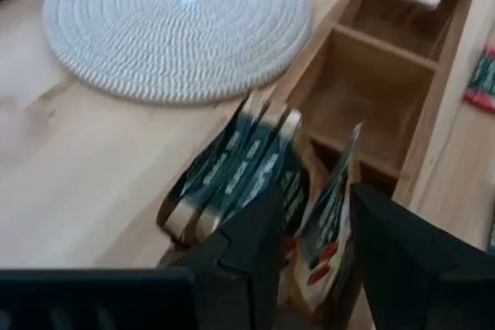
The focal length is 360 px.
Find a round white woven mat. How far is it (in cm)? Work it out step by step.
Position in the image: (179, 12)
Opposite edges: (43, 20), (312, 20)
Size in pixels = 312 - 43 = 269 px
Actual size ≈ 18.9 cm
Distance = focal length * actual size / size in pixels = 360 * 18.9 / 269 = 25.3 cm
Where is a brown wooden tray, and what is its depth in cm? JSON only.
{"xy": [416, 80], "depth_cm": 20.9}
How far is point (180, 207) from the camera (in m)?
0.118
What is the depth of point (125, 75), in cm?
22.6
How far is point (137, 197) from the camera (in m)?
0.192
